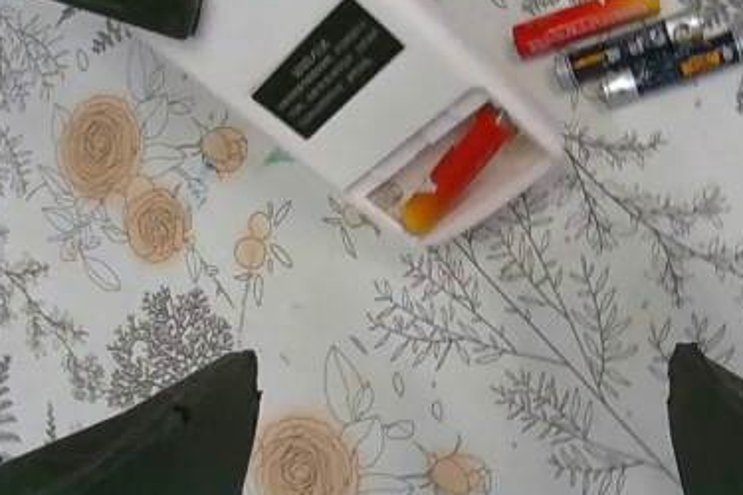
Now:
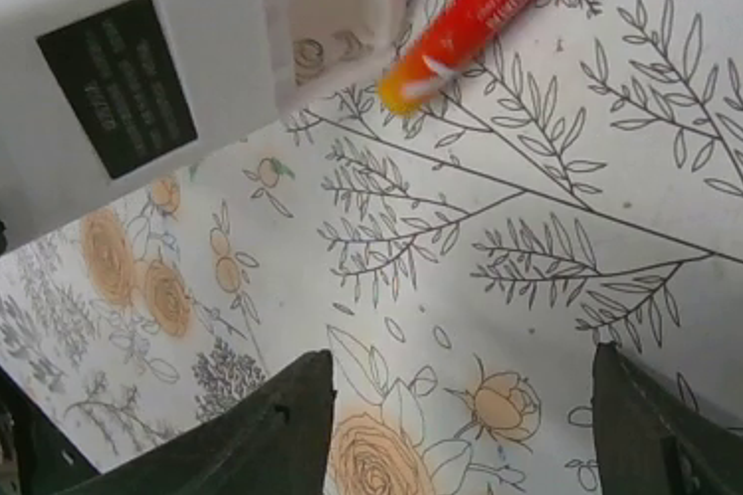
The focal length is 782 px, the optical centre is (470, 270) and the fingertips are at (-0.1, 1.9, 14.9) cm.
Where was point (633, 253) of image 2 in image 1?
[615, 440]
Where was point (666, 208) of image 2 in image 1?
[653, 430]
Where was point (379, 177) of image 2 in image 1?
[458, 285]
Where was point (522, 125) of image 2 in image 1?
[590, 328]
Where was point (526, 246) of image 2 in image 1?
[545, 395]
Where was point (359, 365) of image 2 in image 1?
[345, 389]
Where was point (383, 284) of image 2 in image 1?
[410, 350]
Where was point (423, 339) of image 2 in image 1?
[419, 403]
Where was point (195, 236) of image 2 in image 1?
[233, 204]
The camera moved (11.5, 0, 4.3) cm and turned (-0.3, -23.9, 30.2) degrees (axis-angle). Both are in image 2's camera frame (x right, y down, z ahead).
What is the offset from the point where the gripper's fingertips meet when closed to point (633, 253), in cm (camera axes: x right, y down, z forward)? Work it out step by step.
Match in image 1: (615, 440)
Lens distortion: small
Corrected for the turn = (615, 440) rotated by (0.3, 23.9, -30.2) degrees = (1075, 258)
Parallax in x = 1075 - 633 = 442 px
Pixels from centre = 1075 - 470 = 605 px
Depth = (focal length * move right - pixels from centre * move ahead) / parallax = (782 * 11.5 - 605 * 4.3) / 442 = (8993 - 2601.5) / 442 = 6391.5 / 442 = 14.5 cm
Right of the camera = (x - centre x) * depth / focal length = (633 - 470) * 14.5 / 782 = 3.0 cm
Down from the camera = (y - centre y) * depth / focal length = (253 - 270) * 14.5 / 782 = -0.3 cm
Offset = (right, down, depth) - fingertips = (3.0, -0.3, 14.5) - (-0.1, 1.9, 14.9) = (3.1, -2.2, -0.4) cm
Would the fingertips close on that exact spot? maybe
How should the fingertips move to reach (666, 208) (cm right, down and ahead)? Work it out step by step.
Match in image 1: (653, 430)
Lens distortion: small
Corrected for the turn = (653, 430) rotated by (0.3, 23.9, -30.2) degrees = (1119, 224)
Parallax in x = 1119 - 666 = 453 px
Pixels from centre = 1119 - 470 = 649 px
Depth = (focal length * move right - pixels from centre * move ahead) / parallax = (782 * 11.5 - 649 * 4.3) / 453 = (8993 - 2790.7) / 453 = 6202.3 / 453 = 13.7 cm
Right of the camera = (x - centre x) * depth / focal length = (666 - 470) * 13.7 / 782 = 3.4 cm
Down from the camera = (y - centre y) * depth / focal length = (208 - 270) * 13.7 / 782 = -1.1 cm
Offset = (right, down, depth) - fingertips = (3.4, -1.1, 13.7) - (-0.1, 1.9, 14.9) = (3.5, -3.0, -1.2) cm
Would the fingertips close on that exact spot? no
